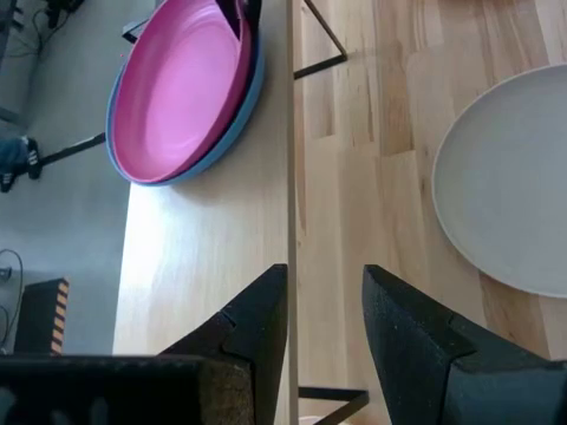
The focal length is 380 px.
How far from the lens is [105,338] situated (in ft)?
6.13

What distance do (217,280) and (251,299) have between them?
0.805ft

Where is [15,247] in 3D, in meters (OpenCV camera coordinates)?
(-1.794, 0.235, 2.600)

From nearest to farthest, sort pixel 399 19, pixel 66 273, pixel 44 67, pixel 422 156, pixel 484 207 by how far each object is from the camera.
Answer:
pixel 484 207 < pixel 422 156 < pixel 399 19 < pixel 66 273 < pixel 44 67

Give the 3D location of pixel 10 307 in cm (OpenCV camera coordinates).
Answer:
(-164.3, 57.3, 232.5)

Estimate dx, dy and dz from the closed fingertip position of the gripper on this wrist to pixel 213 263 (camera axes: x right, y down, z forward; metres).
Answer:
(-0.073, 0.023, 0.216)

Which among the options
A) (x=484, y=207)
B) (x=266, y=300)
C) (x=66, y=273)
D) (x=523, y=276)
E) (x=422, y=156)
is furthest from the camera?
(x=66, y=273)

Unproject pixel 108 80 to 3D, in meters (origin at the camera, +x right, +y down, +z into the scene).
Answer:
(-1.217, -0.915, 2.692)

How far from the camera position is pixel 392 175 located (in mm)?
414

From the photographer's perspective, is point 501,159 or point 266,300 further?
point 501,159

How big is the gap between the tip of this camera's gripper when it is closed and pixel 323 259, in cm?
32.9

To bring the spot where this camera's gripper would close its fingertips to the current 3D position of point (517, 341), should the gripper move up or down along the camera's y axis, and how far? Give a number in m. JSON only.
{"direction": "down", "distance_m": 0.090}

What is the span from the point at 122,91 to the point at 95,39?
3.10 meters

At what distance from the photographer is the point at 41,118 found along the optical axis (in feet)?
10.11

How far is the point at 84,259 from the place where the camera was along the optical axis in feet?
7.01

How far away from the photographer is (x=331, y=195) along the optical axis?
0.45 meters

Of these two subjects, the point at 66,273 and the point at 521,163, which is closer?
the point at 521,163

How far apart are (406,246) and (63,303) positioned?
7.346 feet

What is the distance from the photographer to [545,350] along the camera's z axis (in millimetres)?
304

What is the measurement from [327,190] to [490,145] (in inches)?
7.00

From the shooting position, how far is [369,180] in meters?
0.43

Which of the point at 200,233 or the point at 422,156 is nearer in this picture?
the point at 200,233

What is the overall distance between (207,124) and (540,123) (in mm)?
305

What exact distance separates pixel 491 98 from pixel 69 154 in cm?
274.0

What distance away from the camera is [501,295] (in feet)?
1.08

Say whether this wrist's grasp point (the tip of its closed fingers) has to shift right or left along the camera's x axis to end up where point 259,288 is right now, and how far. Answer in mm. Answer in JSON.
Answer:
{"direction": "left", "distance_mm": 19}

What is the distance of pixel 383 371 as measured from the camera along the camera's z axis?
0.09 meters
